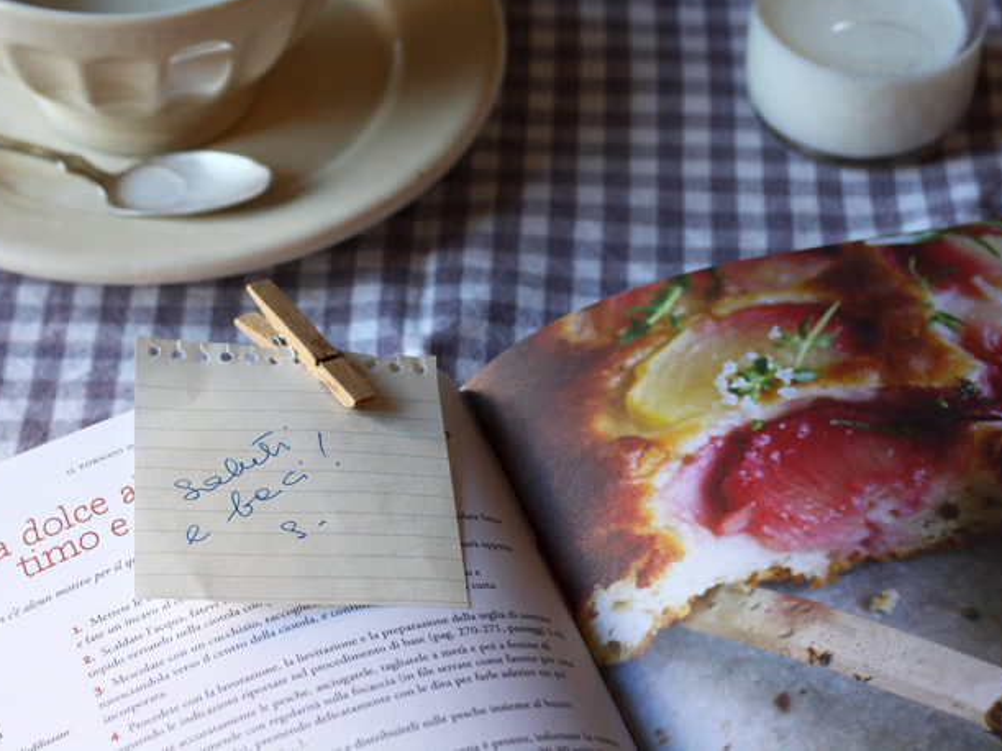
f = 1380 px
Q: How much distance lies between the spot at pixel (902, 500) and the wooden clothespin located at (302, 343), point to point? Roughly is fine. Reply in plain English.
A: It's about 158 millimetres.
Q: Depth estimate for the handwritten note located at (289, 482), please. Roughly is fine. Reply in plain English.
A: 345 millimetres from the camera.
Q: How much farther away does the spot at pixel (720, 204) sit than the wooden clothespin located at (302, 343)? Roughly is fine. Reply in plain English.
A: 111 millimetres behind.
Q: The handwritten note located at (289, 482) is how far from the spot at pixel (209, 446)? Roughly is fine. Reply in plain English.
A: approx 23 millimetres
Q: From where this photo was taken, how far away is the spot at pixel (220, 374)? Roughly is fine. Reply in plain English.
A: About 359 millimetres from the camera.
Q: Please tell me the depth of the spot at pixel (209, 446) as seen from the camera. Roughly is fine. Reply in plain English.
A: Roughly 348 millimetres.
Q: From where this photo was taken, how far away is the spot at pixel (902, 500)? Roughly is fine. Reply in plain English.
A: 345 millimetres.
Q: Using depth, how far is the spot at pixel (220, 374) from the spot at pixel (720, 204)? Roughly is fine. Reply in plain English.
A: 200 millimetres or so.
